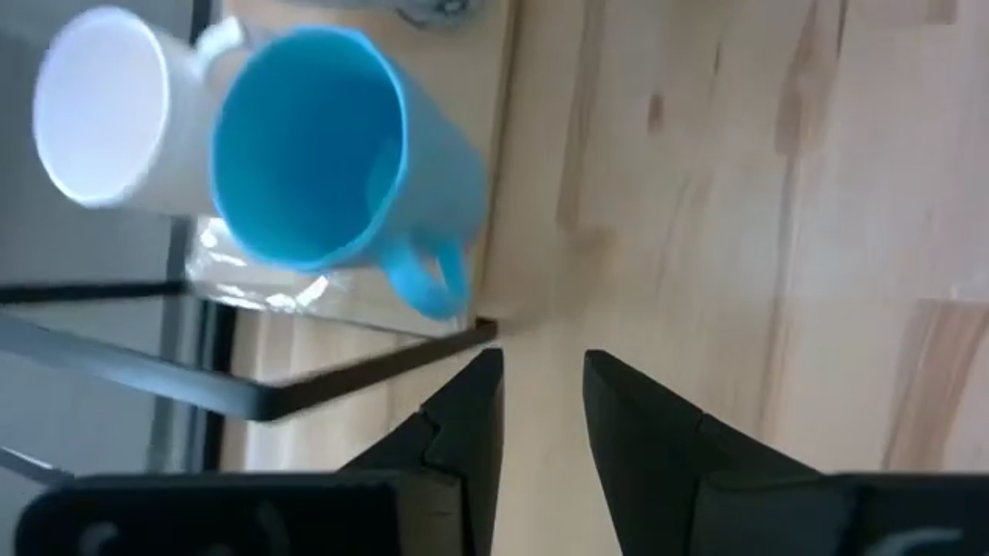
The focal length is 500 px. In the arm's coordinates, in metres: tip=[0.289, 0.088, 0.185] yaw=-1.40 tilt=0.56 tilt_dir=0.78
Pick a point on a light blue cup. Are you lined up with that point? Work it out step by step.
Light blue cup: pixel (348, 169)
Spot straight below the gripper: (628, 347)
Error right in the picture ≈ -0.117 m
Error up in the picture ≈ 0.085 m
Picture right, in the arm's axes = (cos(yaw), sin(yaw)) = (cos(-1.40), sin(-1.40)) = (0.170, -0.985)
Picture up, in the arm's axes = (-sin(yaw), cos(yaw)) = (0.985, 0.170)
Move = error right · picture right + error up · picture up = -0.117 · (0.170, -0.985) + 0.085 · (0.985, 0.170) = (0.064, 0.130) m
Goal = tip + move = (0.289, 0.088) + (0.064, 0.130) = (0.353, 0.218) m
Distance to move = √(0.064² + 0.130²) = 0.145 m
Lined up (within 0.02 m)? 0.145 ≥ 0.02, so no
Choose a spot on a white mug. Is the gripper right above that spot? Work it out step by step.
White mug: pixel (125, 99)
Spot straight below the gripper: (628, 347)
Error right in the picture ≈ -0.199 m
Error up in the picture ≈ 0.111 m
Picture right, in the arm's axes = (cos(yaw), sin(yaw)) = (cos(-1.40), sin(-1.40)) = (0.170, -0.985)
Picture up, in the arm's axes = (-sin(yaw), cos(yaw)) = (0.985, 0.170)
Move = error right · picture right + error up · picture up = -0.199 · (0.170, -0.985) + 0.111 · (0.985, 0.170) = (0.076, 0.215) m
Goal = tip + move = (0.289, 0.088) + (0.076, 0.215) = (0.365, 0.303) m
Distance to move = √(0.076² + 0.215²) = 0.228 m
Lined up (within 0.02 m)? 0.228 ≥ 0.02, so no
